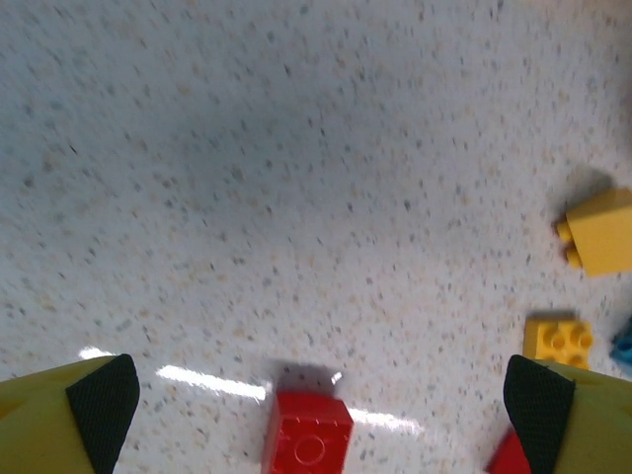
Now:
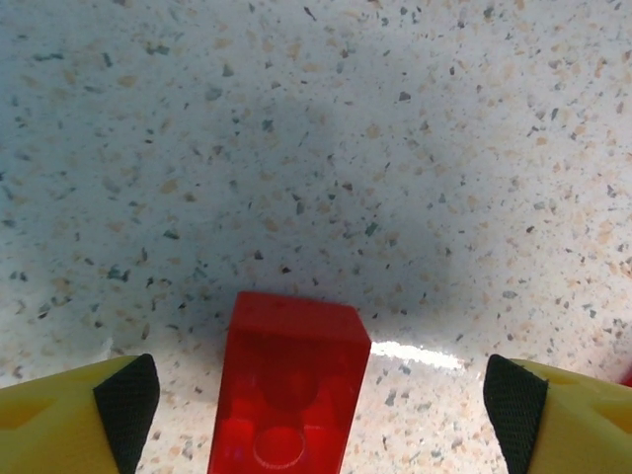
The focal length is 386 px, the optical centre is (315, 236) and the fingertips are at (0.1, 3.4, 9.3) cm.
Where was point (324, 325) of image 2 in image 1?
[327, 413]
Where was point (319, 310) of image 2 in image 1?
[322, 403]
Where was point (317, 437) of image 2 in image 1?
out of view
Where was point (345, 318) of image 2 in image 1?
[337, 407]
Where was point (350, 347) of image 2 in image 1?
[340, 427]
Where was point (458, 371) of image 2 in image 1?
[404, 436]
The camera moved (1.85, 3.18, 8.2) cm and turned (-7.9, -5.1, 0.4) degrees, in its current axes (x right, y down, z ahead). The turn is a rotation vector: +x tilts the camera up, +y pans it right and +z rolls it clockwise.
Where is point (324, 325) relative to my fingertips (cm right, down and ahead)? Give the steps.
Match in image 1: (327, 413)
Lens distortion: small
Corrected for the turn = (327, 413) rotated by (7.9, 5.1, -0.4) degrees = (361, 353)
Parallax in x = 361 - 324 = 37 px
Pixels from centre = 361 - 315 = 46 px
Depth = (focal length × move right - pixels from centre × move ahead) / parallax = (386 × 1.85 - 46 × 8.2) / 37 = (714.1 - 377.2) / 37 = 336.9 / 37 = 9.1 cm
Right of the camera = (x - centre x) × depth / focal length = (324 - 315) × 9.1 / 386 = 0.2 cm
Down from the camera = (y - centre y) × depth / focal length = (325 - 236) × 9.1 / 386 = 2.1 cm
Offset = (right, down, depth) - fingertips = (0.2, 2.1, 9.1) - (0.1, 3.4, 9.3) = (0.1, -1.3, -0.2) cm
Between the fingers? maybe
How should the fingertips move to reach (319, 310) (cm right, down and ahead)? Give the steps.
Match in image 1: (322, 403)
Lens distortion: small
Corrected for the turn = (322, 403) rotated by (7.9, 5.1, -0.4) degrees = (356, 344)
Parallax in x = 356 - 319 = 37 px
Pixels from centre = 356 - 315 = 41 px
Depth = (focal length × move right - pixels from centre × move ahead) / parallax = (386 × 1.85 - 41 × 8.2) / 37 = (714.1 - 336.2) / 37 = 377.9 / 37 = 10.2 cm
Right of the camera = (x - centre x) × depth / focal length = (319 - 315) × 10.2 / 386 = 0.1 cm
Down from the camera = (y - centre y) × depth / focal length = (310 - 236) × 10.2 / 386 = 2.0 cm
Offset = (right, down, depth) - fingertips = (0.1, 2.0, 10.2) - (0.1, 3.4, 9.3) = (0.0, -1.4, 0.9) cm
Between the fingers? maybe
